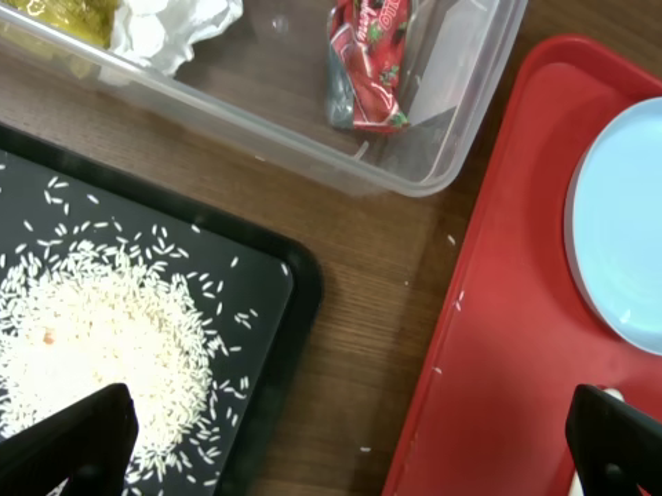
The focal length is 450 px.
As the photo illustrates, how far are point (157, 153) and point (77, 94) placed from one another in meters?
0.050

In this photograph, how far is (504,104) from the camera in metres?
0.298

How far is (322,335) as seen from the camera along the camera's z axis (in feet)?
0.887

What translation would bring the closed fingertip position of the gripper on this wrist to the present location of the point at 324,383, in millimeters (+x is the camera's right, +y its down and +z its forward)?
(-8, 48, 175)

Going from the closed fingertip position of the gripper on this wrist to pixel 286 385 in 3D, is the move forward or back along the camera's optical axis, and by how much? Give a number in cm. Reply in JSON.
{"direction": "forward", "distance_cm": 16.6}

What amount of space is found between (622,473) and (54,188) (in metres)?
0.263

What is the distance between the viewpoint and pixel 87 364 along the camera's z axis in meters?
0.239

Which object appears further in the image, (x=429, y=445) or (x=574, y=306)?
(x=574, y=306)

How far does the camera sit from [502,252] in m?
0.295

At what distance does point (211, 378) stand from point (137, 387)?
0.038 m

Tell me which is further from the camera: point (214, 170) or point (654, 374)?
point (654, 374)

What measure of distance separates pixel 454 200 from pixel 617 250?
13.3 cm

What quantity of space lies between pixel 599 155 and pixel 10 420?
0.392m

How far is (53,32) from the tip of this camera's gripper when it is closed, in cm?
16.4

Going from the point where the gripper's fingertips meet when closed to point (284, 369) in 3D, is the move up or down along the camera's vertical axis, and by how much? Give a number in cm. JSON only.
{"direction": "down", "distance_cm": 3.7}

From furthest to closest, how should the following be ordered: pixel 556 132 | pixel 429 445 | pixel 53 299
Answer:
1. pixel 556 132
2. pixel 429 445
3. pixel 53 299

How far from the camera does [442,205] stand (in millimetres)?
288

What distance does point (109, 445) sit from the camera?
0.288 feet

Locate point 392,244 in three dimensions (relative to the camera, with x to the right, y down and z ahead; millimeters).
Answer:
(39, -2, 281)

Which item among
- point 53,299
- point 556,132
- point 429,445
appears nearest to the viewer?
point 53,299

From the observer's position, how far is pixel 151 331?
246 mm

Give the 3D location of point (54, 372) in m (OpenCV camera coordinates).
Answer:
(-0.142, 0.064, 0.235)

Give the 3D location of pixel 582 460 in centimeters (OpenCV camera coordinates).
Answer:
(5.1, 4.3, 8.7)

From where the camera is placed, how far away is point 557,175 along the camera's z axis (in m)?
0.306

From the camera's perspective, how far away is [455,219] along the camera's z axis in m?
0.290

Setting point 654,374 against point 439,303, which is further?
point 654,374

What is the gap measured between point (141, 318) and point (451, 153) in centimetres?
18.1
